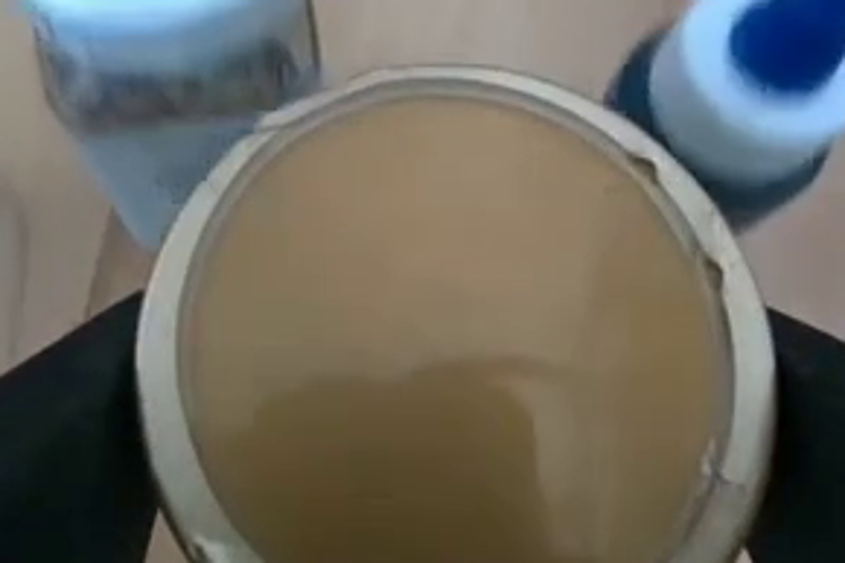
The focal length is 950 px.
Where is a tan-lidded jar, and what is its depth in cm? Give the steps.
Pixel: (453, 371)
Edges: (138, 380), (773, 380)
Apparent size = 773 - 138 = 635 px
True size ≈ 5.7 cm
Depth = focal length × true size / apparent size = 950 × 5.7 / 635 = 8.5 cm
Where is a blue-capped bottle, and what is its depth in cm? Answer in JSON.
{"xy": [770, 83], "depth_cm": 12.8}
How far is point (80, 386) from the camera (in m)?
0.081
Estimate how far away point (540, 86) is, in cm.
9.7
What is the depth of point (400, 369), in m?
0.087
